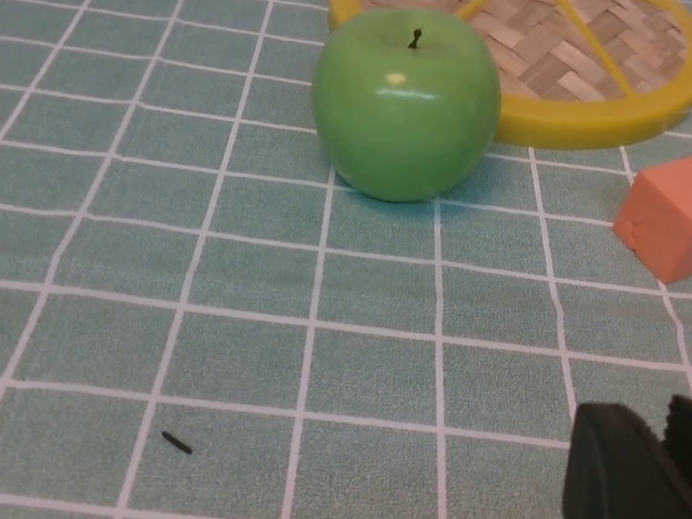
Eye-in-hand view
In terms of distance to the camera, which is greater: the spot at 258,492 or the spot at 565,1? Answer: the spot at 565,1
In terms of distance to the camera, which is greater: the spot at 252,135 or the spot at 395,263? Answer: the spot at 252,135
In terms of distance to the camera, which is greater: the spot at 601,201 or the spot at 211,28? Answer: the spot at 211,28
